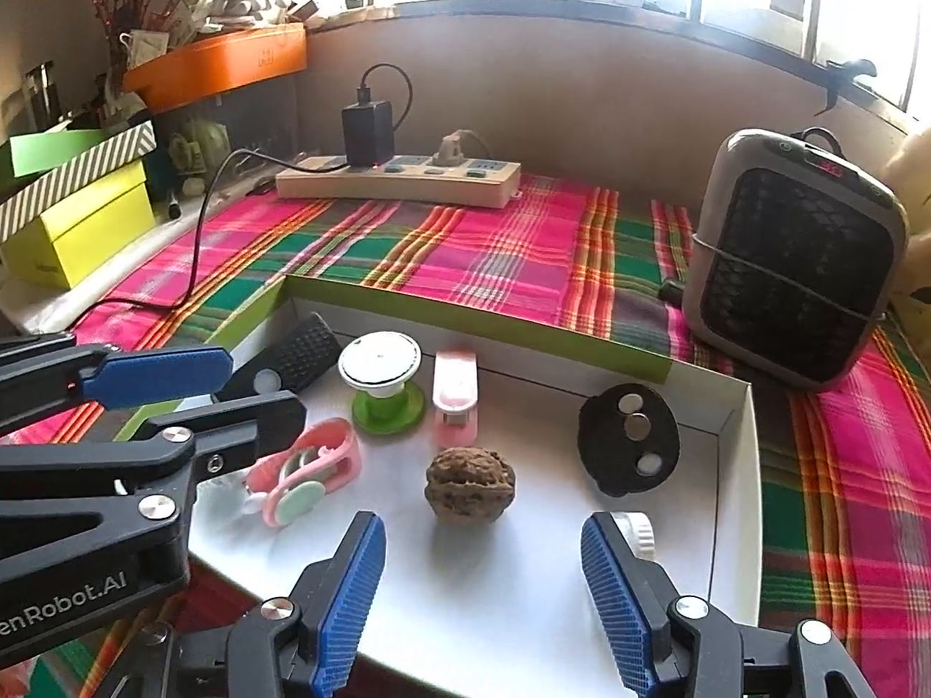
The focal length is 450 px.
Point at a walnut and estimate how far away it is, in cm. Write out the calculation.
Pixel: (468, 481)
Edges: (427, 484), (514, 484)
Size in the image = 514 - 427 = 87 px
True size ~ 3.0 cm
Distance = focal length * true size / size in the image = 450 * 3.0 / 87 = 15.5 cm
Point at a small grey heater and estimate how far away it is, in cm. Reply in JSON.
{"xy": [800, 240], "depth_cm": 16.4}
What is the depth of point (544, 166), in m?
0.47
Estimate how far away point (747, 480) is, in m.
0.14
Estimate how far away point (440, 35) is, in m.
0.40
